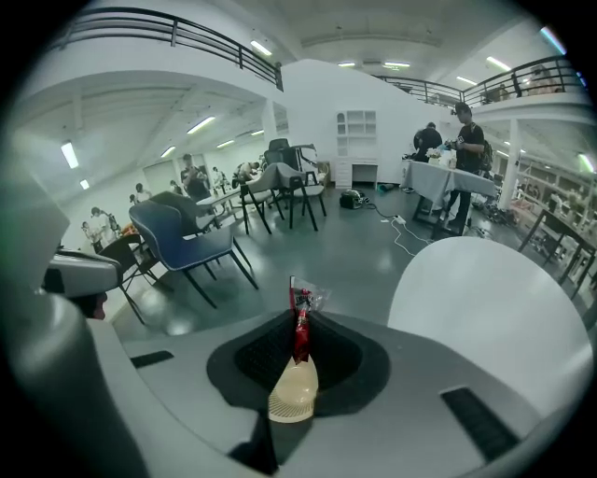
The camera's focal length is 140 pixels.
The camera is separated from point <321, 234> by 163.0 cm.
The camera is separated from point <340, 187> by 347.6 cm.
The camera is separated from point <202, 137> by 376.2 cm.
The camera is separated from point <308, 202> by 152.0 cm.
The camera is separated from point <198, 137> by 363.2 cm.
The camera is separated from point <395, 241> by 135.1 cm.
